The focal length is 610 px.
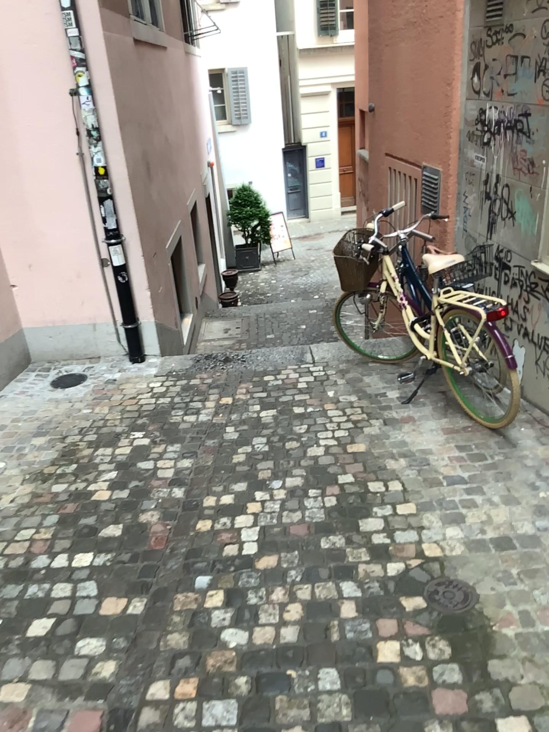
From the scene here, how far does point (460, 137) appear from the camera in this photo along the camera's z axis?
408 centimetres

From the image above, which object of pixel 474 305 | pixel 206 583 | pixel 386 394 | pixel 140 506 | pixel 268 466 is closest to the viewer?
pixel 206 583

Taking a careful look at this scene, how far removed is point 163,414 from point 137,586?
5.43 ft

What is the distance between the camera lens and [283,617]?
2.17 metres

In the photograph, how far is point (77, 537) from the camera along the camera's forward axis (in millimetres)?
2721

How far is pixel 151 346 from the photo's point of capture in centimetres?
496

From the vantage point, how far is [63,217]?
455 centimetres

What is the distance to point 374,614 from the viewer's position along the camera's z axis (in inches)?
83.9

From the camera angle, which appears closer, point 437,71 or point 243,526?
point 243,526

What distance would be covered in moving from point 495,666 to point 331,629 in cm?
53

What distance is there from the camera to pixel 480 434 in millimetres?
3314

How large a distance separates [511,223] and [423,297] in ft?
2.27

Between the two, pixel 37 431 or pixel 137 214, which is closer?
pixel 37 431

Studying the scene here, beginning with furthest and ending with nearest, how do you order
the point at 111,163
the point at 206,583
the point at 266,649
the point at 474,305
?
the point at 111,163 → the point at 474,305 → the point at 206,583 → the point at 266,649

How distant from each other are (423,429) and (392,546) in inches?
43.4

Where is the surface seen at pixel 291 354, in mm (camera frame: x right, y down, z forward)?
(149, -28, 4898)

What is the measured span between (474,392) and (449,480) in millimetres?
1013

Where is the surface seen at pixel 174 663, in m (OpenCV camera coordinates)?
(-0.33, 1.02, 2.03)

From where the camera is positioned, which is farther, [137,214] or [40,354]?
[40,354]

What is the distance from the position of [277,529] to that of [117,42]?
3.76 meters

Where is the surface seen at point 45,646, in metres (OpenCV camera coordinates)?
(-0.80, 1.01, 2.13)

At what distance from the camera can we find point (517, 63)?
3.35 meters

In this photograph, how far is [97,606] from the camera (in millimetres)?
2303
